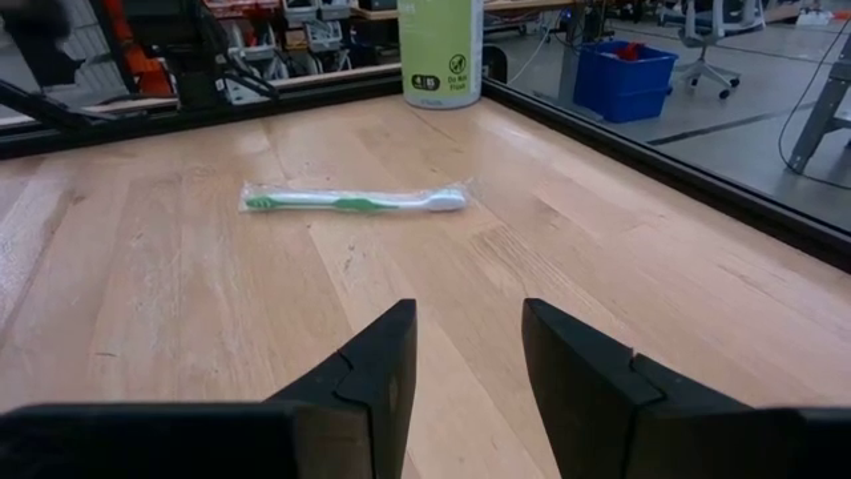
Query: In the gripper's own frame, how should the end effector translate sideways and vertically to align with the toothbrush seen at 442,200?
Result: right 0.1 centimeters and down 3.8 centimeters
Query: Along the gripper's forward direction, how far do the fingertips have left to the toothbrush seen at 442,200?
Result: roughly 25.0 centimeters
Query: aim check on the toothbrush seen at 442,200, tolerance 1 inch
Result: nope
